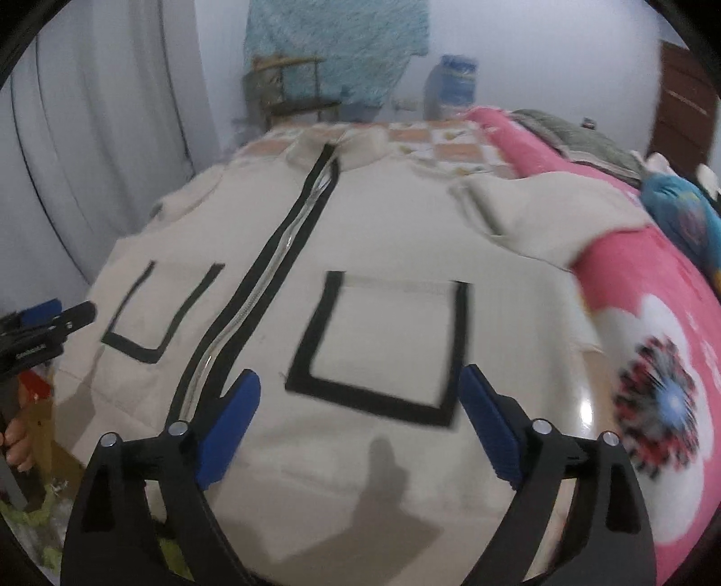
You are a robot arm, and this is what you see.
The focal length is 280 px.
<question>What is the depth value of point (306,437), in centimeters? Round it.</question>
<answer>16</answer>
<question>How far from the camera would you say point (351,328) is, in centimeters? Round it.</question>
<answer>21</answer>
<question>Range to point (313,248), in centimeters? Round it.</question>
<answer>28</answer>
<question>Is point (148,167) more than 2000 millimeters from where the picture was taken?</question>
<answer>no</answer>
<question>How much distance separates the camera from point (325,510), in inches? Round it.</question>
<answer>5</answer>
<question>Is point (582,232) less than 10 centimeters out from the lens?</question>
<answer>no</answer>
